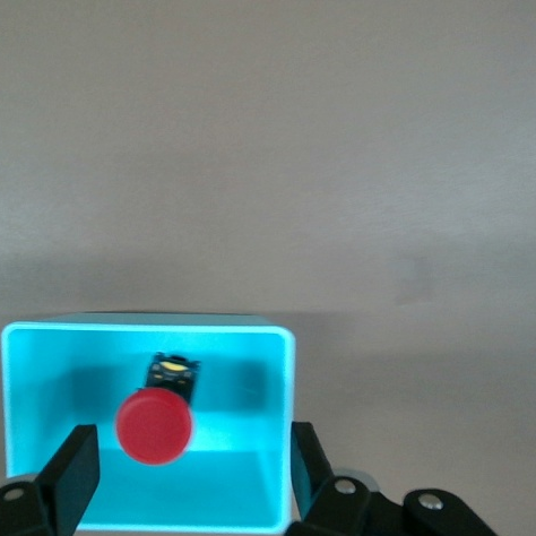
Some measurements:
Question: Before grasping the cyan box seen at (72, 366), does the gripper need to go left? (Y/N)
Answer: Y.

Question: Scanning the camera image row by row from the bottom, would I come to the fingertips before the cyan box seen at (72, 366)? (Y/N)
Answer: Y.

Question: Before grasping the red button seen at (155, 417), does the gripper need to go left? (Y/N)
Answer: Y.

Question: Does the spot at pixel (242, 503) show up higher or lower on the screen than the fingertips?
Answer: Lower.

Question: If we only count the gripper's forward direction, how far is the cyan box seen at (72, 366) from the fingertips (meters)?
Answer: 0.120

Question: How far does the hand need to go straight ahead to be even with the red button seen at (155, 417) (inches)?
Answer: 1.7

